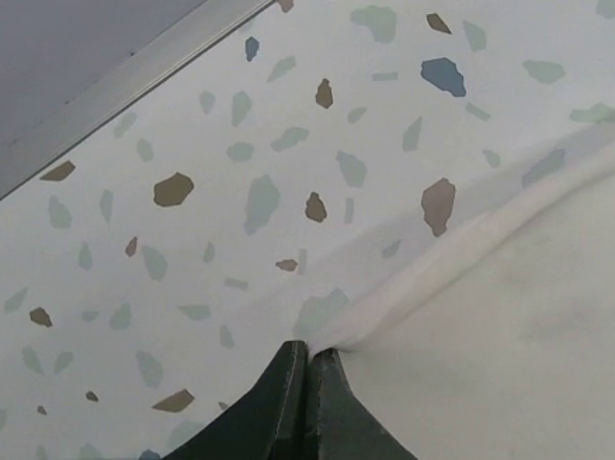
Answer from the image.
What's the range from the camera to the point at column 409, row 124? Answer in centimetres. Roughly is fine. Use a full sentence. Relative to the camera, the point at column 409, row 124 sits at a depth of 22 centimetres.
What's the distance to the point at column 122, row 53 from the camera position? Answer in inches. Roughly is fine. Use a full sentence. Along the camera's viewing axis, the point at column 122, row 53 is 10 inches out.
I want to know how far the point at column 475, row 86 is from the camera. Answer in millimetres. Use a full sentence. In camera coordinates, the point at column 475, row 86 has a depth of 217 millimetres.
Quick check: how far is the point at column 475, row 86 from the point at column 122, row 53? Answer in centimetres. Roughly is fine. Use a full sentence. As the crow flies, the point at column 475, row 86 to the point at column 122, row 53 is 16 centimetres.
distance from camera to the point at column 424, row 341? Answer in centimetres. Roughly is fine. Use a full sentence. Seen from the camera, the point at column 424, row 341 lies at a depth of 20 centimetres.
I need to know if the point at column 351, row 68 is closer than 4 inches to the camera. No
